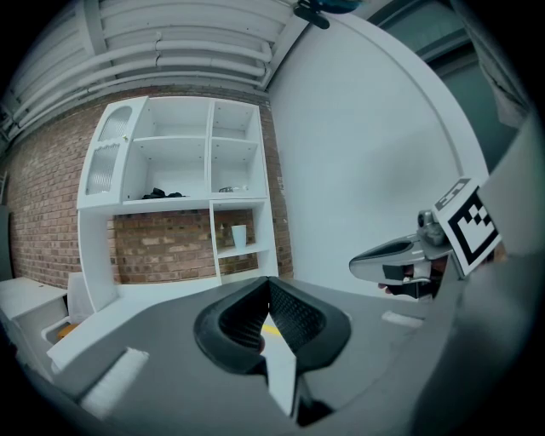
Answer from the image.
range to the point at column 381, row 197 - 473 mm
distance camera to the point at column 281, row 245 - 1053 mm
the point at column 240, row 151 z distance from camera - 728 mm
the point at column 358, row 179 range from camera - 564 mm
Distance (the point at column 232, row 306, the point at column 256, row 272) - 828 mm
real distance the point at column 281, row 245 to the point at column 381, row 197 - 785 mm
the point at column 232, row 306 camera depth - 62 mm
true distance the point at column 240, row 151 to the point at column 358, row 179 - 682 mm
